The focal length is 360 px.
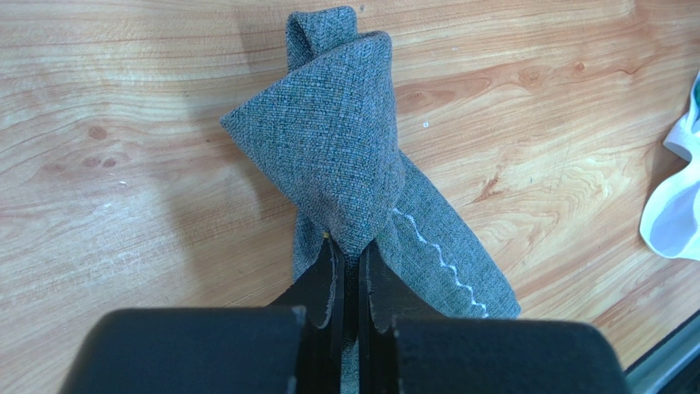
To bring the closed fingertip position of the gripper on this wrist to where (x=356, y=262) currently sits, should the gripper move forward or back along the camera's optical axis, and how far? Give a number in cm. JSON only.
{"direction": "back", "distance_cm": 3.7}

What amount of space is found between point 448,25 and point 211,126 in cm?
13.2

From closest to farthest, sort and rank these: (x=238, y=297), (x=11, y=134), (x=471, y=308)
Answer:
(x=11, y=134) < (x=238, y=297) < (x=471, y=308)

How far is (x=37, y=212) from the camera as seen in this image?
0.405ft

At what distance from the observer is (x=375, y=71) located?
5.00 inches

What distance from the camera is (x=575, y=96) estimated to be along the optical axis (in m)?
0.239

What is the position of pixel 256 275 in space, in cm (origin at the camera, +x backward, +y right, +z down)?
(-15.9, -4.4, 3.4)

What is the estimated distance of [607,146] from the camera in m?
0.260

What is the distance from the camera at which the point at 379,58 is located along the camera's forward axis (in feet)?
0.421

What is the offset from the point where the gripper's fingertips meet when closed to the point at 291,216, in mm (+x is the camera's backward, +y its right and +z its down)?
(-14, -28, -12)

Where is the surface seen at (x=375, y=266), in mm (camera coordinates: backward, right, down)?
(-107, 6, 20)

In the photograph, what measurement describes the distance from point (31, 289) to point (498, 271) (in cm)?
22.5

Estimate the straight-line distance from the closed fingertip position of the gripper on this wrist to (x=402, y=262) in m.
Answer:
0.047

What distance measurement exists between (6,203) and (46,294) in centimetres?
3.5

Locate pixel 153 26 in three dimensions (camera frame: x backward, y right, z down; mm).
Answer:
(-132, -76, -65)

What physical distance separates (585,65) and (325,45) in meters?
0.201

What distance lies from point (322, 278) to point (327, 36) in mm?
91

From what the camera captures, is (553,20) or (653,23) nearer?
(553,20)

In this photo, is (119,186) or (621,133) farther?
(621,133)

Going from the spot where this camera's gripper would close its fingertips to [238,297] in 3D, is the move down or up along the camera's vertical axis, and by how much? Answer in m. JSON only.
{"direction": "down", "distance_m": 0.024}

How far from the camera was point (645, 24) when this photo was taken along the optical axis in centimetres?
26.2

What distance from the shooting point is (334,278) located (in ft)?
0.319

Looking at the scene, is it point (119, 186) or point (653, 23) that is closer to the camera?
point (119, 186)

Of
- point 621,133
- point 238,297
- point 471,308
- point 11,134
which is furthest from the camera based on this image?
point 621,133

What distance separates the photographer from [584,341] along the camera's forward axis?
3.2cm

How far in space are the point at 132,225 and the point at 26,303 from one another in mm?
43

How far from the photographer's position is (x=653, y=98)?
0.278 metres
